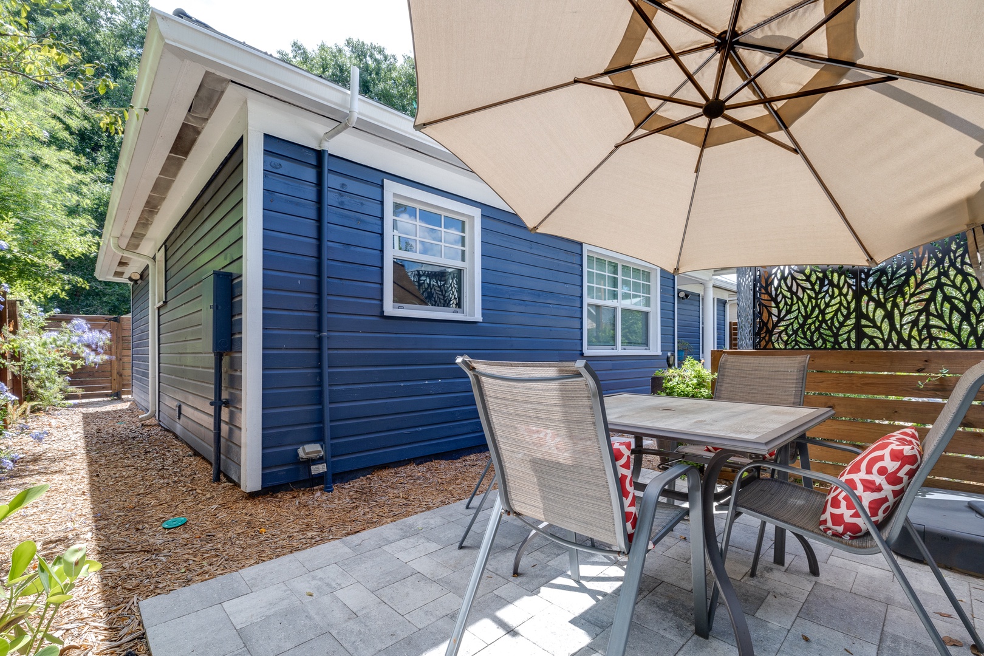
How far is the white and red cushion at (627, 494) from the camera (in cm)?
143.8
